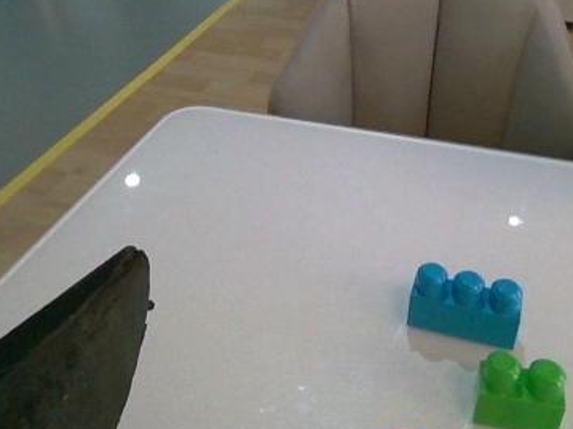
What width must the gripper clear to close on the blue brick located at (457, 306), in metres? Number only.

0.061

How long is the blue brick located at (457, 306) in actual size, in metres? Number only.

0.092

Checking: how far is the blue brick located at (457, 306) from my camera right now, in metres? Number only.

0.545

